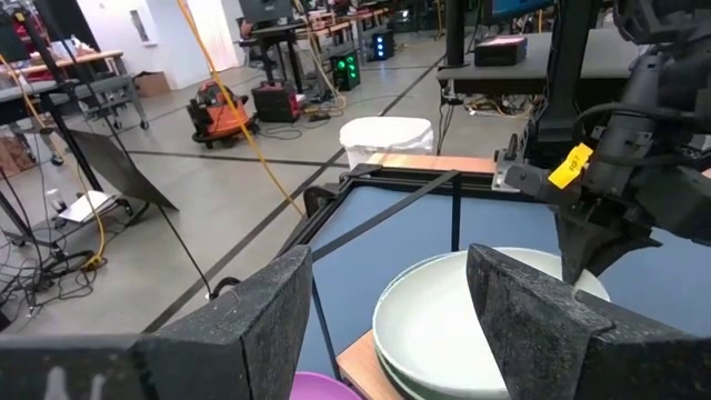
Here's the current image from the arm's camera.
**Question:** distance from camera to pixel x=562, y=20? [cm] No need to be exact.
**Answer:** Looks like 51 cm.

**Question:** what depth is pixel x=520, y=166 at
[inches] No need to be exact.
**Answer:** 12 in, roughly.

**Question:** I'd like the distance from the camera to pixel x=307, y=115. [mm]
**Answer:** It's 4355 mm away.

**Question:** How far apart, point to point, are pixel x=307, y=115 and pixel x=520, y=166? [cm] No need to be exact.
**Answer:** My estimate is 426 cm.

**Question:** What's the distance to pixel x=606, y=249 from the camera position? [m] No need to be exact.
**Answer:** Somewhere near 0.31 m.

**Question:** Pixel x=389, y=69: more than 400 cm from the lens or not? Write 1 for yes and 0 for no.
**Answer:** 1

